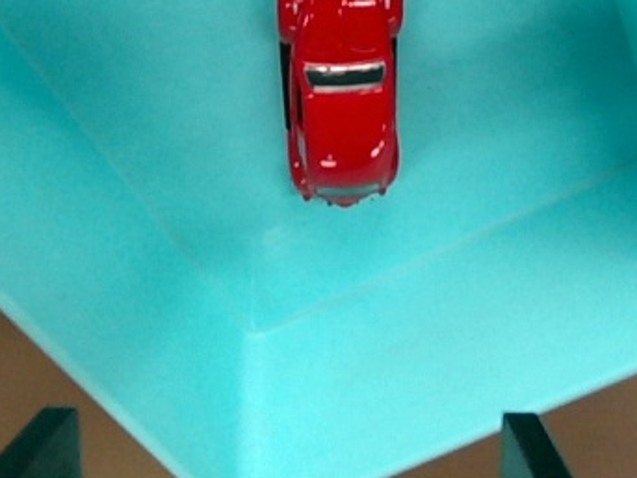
1. Does the hand's line of travel pass the glossy red beetle toy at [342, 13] at a distance of 2 inches or less? Reply YES or NO.
NO
2. How far does the camera sit from the glossy red beetle toy? Answer in inches.
about 10.1 inches
